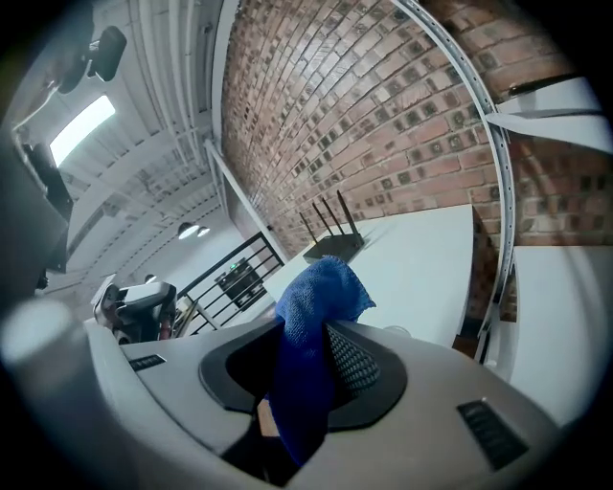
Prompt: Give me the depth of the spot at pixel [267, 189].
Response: Around 58.1 inches.

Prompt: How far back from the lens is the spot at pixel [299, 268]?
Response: Estimated at 27.7 inches.

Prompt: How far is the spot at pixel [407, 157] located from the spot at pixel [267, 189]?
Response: Close to 53.0 inches.

